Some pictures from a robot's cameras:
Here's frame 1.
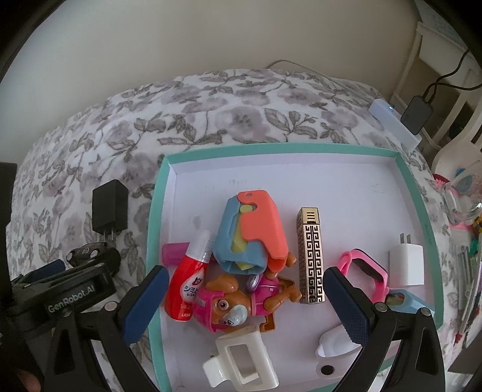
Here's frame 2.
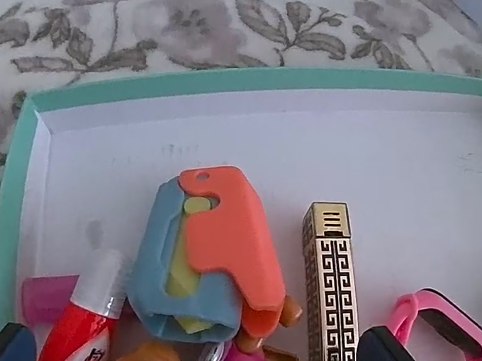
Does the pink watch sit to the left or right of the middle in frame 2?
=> Right.
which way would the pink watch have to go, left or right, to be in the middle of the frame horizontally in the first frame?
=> Left.
